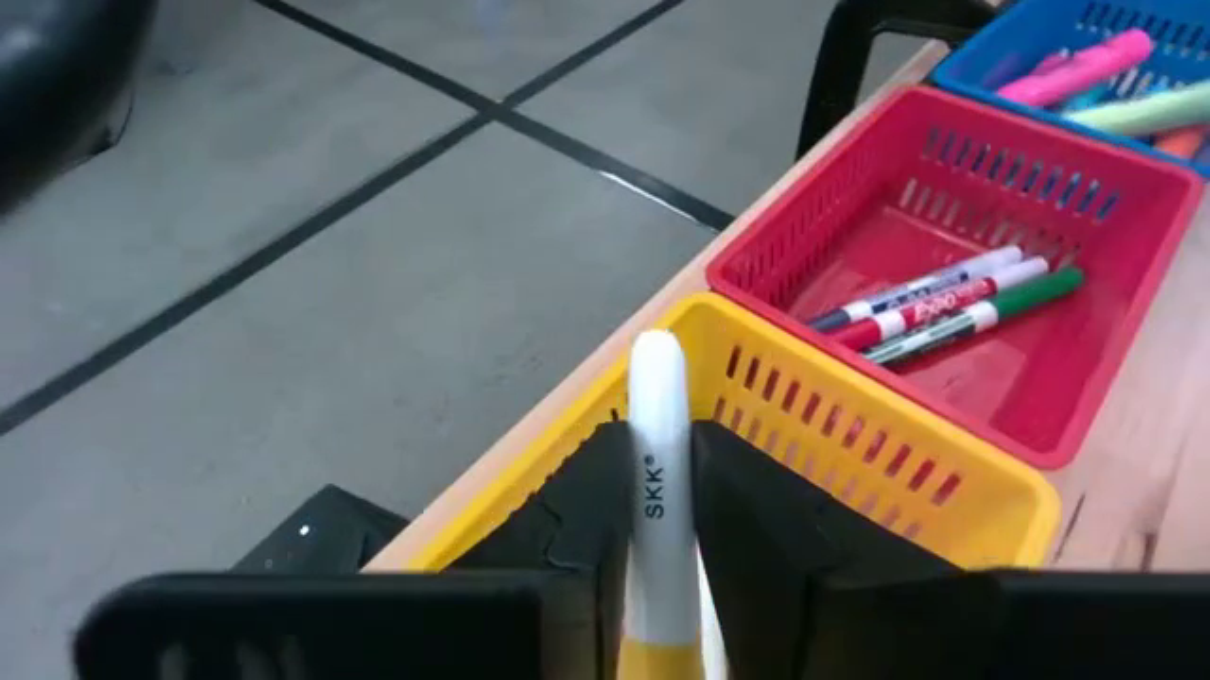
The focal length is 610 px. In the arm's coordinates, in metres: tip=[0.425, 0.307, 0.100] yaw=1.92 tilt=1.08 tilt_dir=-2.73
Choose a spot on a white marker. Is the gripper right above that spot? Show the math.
White marker: at (656, 425)
Going straight down, the gripper lands at: (665, 452)
Gap right in the image ≈ -0.001 m
Gap up in the image ≈ -0.001 m
Image right, in the arm's axes = (cos(yaw), sin(yaw)) = (cos(1.92), sin(1.92)) = (-0.342, 0.940)
Image up, in the arm's axes = (-sin(yaw), cos(yaw)) = (-0.940, -0.342)
Move = gap right * image right + gap up * image up = -0.001 * (-0.342, 0.940) + (-0.001) * (-0.940, -0.342) = (0.001, -0.001) m
New position = tip + move = (0.425, 0.307) + (0.001, -0.001) = (0.426, 0.306) m
Length of the move = sqrt(0.001^2 + (-0.001)^2) = 0.001 m
Lined up (within 0.02 m)? 0.001 < 0.02, so yes
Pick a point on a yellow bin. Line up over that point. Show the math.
Yellow bin: at (861, 444)
Going straight down, the gripper lands at: (665, 452)
Gap right in the image ≈ 0.057 m
Gap up in the image ≈ 0.041 m
Image right, in the arm's axes = (cos(yaw), sin(yaw)) = (cos(1.92), sin(1.92)) = (-0.342, 0.940)
Image up, in the arm's axes = (-sin(yaw), cos(yaw)) = (-0.940, -0.342)
Move = gap right * image right + gap up * image up = 0.057 * (-0.342, 0.940) + 0.041 * (-0.940, -0.342) = (-0.058, 0.040) m
New position = tip + move = (0.425, 0.307) + (-0.058, 0.040) = (0.367, 0.347) m
Length of the move = sqrt((-0.058)^2 + 0.040^2) = 0.070 m
Lined up already (within 0.02 m)? 0.070 >= 0.02, so no
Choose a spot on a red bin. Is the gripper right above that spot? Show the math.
Red bin: at (967, 373)
Going straight down, the gripper lands at: (665, 452)
Gap right in the image ≈ 0.117 m
Gap up in the image ≈ 0.091 m
Image right, in the arm's axes = (cos(yaw), sin(yaw)) = (cos(1.92), sin(1.92)) = (-0.342, 0.940)
Image up, in the arm's axes = (-sin(yaw), cos(yaw)) = (-0.940, -0.342)
Move = gap right * image right + gap up * image up = 0.117 * (-0.342, 0.940) + 0.091 * (-0.940, -0.342) = (-0.126, 0.079) m
New position = tip + move = (0.425, 0.307) + (-0.126, 0.079) = (0.299, 0.386) m
Length of the move = sqrt((-0.126)^2 + 0.079^2) = 0.149 m
Lined up (within 0.02 m)? 0.149 >= 0.02, so no
